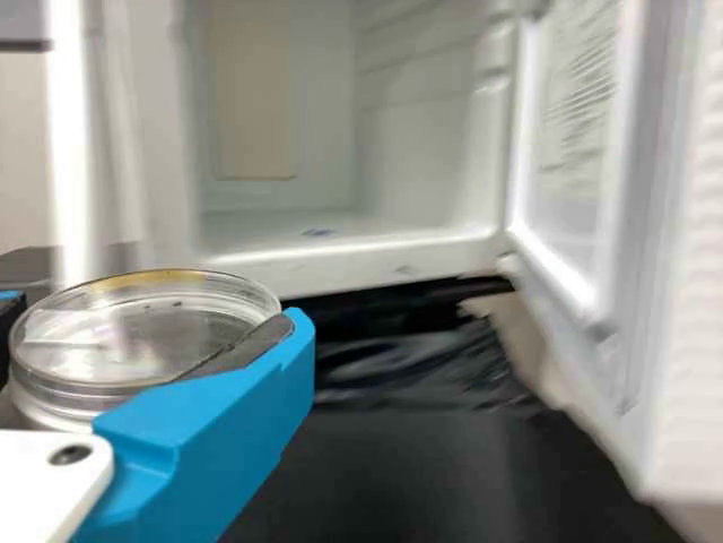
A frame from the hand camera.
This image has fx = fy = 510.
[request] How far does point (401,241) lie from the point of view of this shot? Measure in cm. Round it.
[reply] Point (401,241) sits about 41 centimetres away.
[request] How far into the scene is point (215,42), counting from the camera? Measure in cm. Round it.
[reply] Roughly 57 centimetres from the viewpoint.
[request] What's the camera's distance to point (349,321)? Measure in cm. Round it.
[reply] It's 44 centimetres away.
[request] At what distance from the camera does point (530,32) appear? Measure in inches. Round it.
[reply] Estimated at 16 inches.
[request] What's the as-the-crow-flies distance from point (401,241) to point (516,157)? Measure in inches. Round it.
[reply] About 5 inches apart.
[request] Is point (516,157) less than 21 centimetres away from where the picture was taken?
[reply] No
